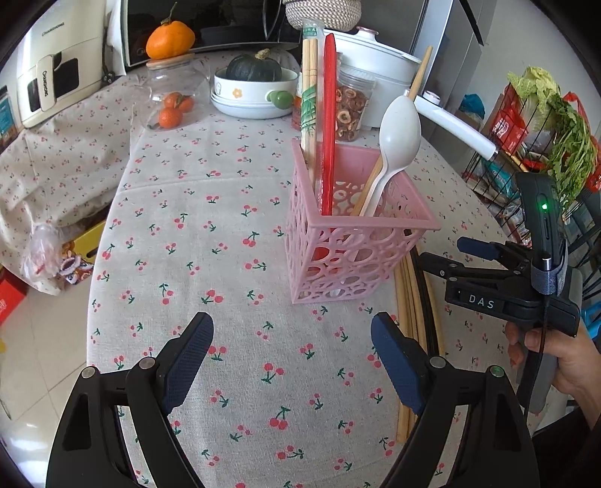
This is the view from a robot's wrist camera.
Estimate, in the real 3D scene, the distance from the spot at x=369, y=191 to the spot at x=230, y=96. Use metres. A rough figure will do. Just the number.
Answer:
0.30
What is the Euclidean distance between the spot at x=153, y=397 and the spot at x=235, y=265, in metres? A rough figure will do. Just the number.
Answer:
0.15
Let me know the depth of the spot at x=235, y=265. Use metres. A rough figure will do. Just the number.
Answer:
0.19
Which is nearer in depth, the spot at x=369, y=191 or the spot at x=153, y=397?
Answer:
spot at x=153, y=397
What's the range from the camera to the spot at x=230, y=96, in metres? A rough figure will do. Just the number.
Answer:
0.30
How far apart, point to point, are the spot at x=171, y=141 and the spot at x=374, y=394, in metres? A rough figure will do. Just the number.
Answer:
0.40
